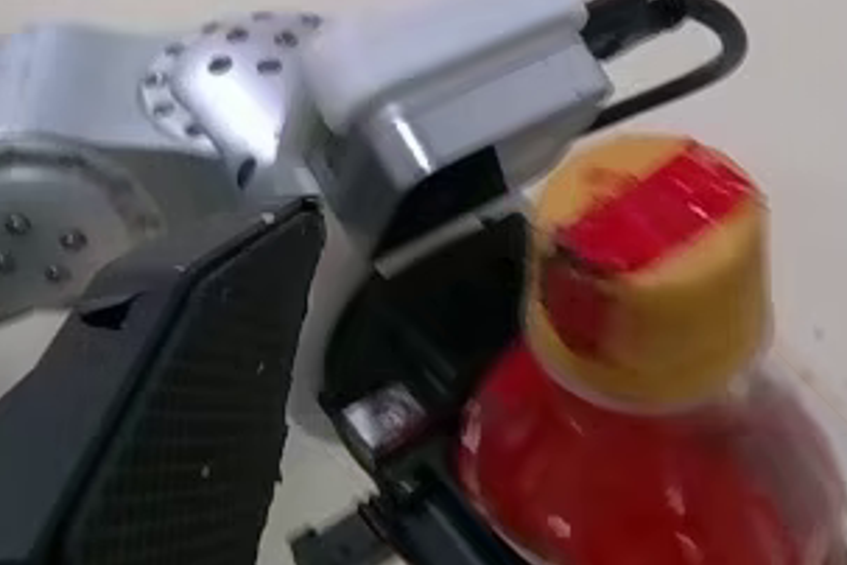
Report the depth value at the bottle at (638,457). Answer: 139 mm.
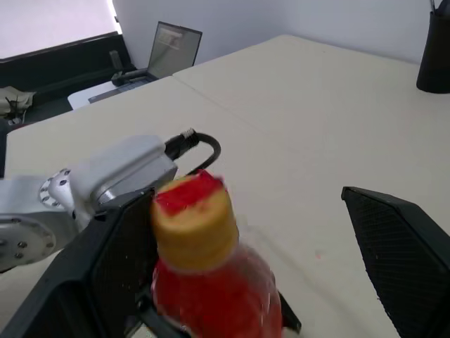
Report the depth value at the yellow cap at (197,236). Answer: 86 mm.
